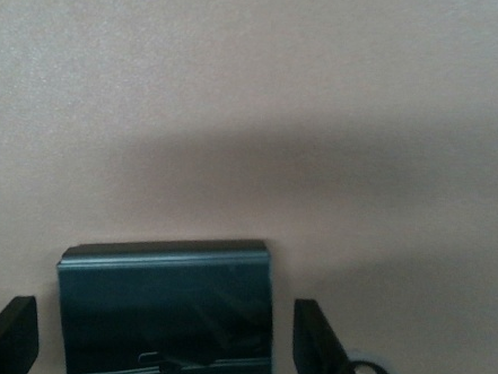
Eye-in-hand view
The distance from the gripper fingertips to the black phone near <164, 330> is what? about 1.7 cm
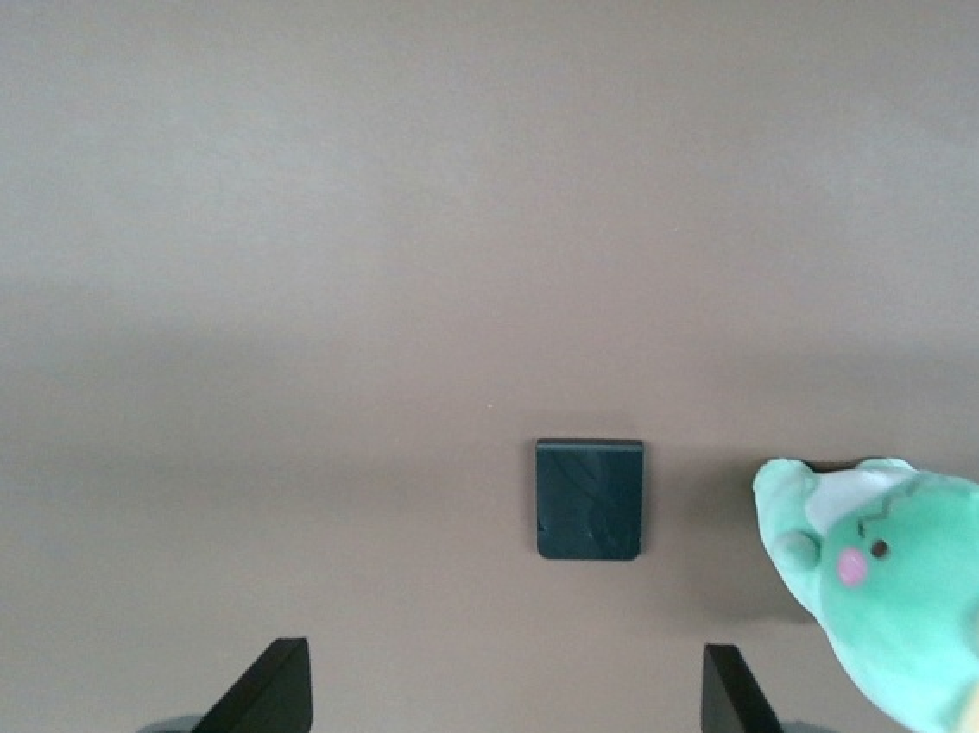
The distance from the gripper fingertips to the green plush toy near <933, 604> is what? about 21.0 cm
